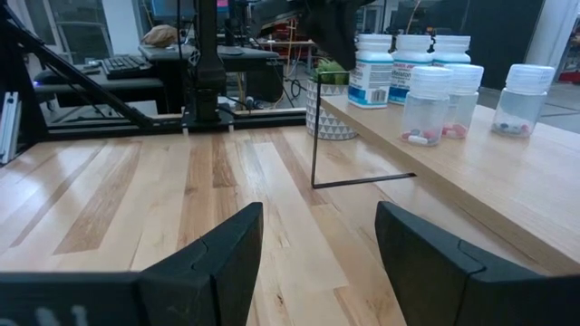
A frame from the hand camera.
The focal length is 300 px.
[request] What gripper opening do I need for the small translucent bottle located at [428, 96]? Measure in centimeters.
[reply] Around 3.2 centimeters, I'd say.
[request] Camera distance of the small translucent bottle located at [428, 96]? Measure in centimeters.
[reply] Close to 23.6 centimeters.
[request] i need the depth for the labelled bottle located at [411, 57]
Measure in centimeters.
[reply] Roughly 36.2 centimeters.
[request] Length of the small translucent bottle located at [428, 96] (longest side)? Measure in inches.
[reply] About 2.5 inches, I think.
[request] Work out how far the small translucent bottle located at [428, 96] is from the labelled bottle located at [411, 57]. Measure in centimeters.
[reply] I'd say 15.4 centimeters.
